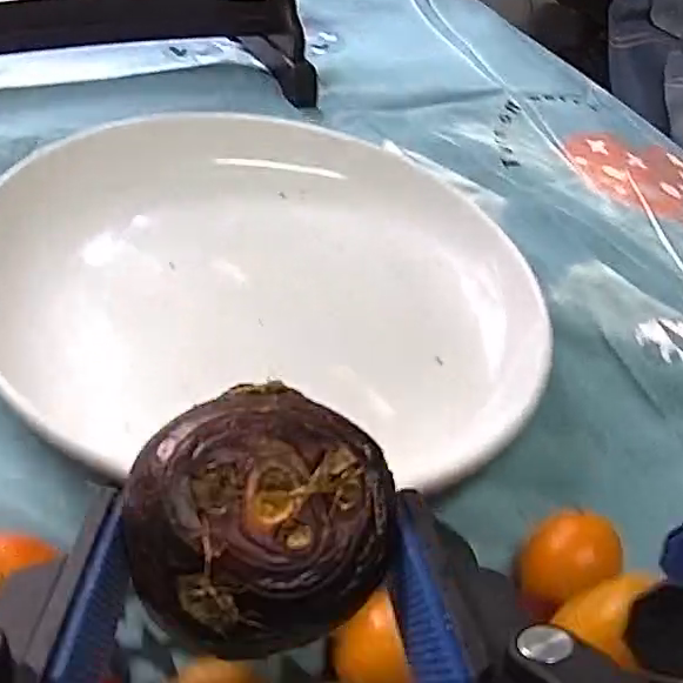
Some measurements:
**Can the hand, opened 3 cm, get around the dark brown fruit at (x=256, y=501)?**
no

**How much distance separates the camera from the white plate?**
about 33.2 cm

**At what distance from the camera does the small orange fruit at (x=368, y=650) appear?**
about 19.3 cm

